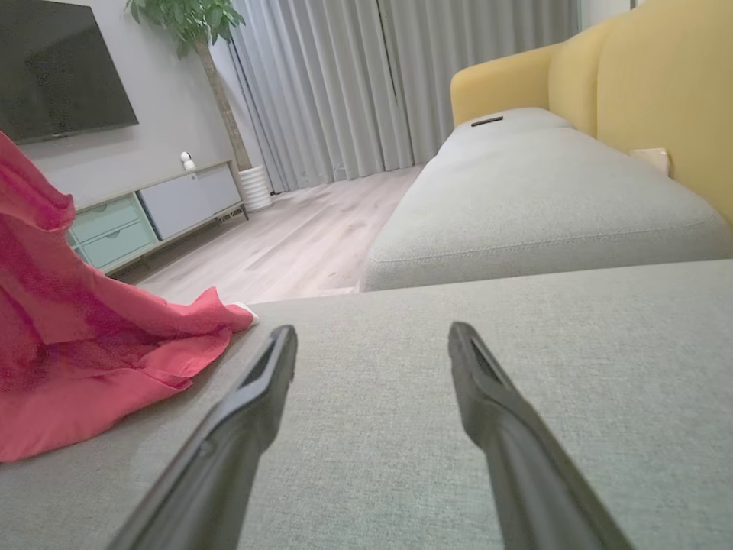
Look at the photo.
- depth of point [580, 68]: 1.473 m
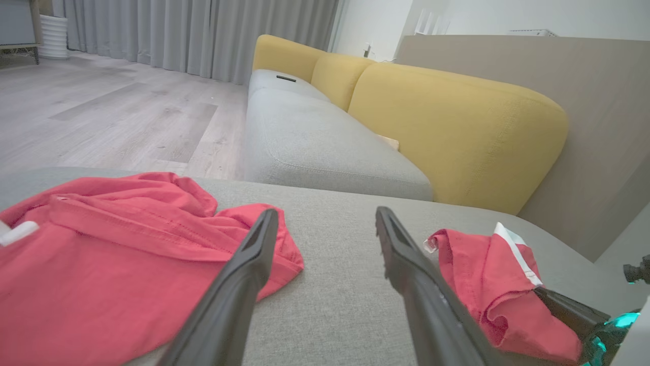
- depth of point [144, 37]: 2.799 m
